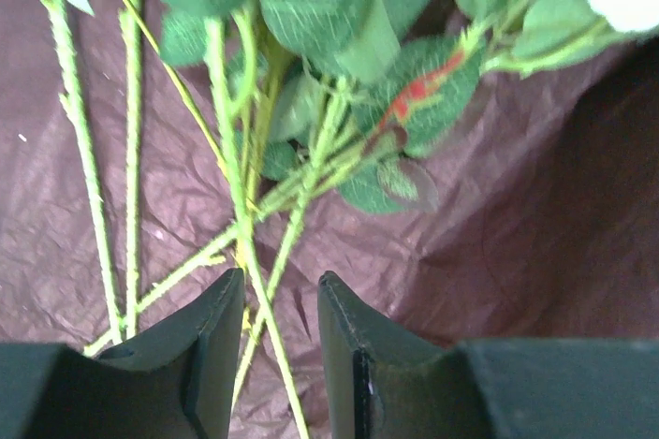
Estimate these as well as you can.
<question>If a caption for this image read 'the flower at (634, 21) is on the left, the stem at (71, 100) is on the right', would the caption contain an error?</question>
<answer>yes</answer>
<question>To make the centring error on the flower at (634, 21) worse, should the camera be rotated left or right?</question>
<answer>left</answer>
